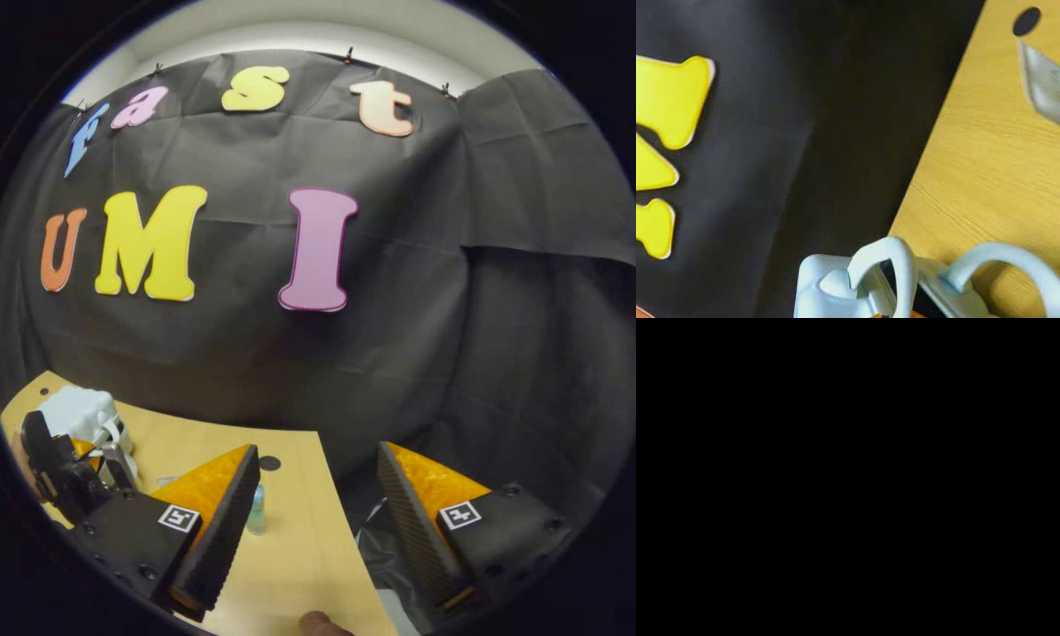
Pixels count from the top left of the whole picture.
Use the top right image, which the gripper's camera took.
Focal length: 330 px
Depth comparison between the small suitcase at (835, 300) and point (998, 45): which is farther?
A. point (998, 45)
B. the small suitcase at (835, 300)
A

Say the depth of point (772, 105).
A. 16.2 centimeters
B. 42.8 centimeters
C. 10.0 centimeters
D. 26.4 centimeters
B

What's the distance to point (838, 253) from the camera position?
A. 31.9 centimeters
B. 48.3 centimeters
B

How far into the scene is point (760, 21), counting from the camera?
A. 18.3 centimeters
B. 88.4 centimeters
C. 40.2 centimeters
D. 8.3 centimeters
C

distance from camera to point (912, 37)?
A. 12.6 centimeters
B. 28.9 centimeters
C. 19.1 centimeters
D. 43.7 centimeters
D

